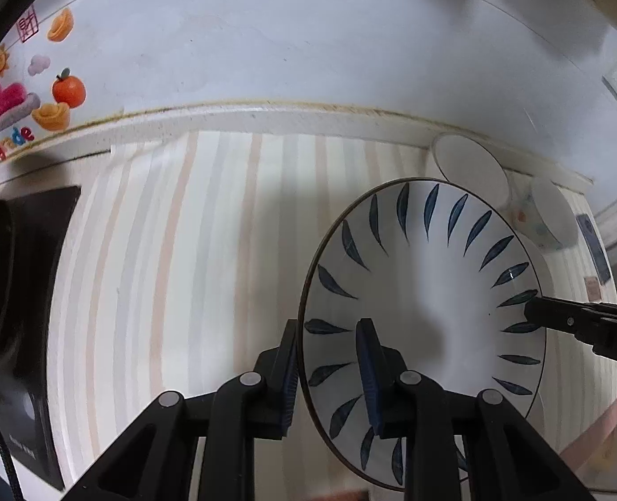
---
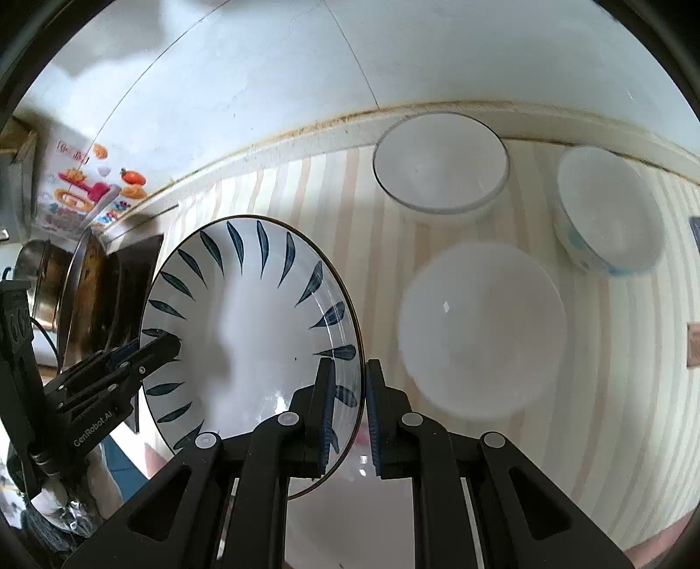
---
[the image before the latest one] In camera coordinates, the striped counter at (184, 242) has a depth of 24.8 cm.
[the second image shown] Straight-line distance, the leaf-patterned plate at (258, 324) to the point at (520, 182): 25.7 cm.
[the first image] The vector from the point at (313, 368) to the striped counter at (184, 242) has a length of 19.2 cm.
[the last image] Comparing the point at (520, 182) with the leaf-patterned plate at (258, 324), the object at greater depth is the point at (520, 182).
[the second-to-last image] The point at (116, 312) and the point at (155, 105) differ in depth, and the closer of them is the point at (116, 312).
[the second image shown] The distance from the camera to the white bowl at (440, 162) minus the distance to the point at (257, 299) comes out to 5.3 cm.
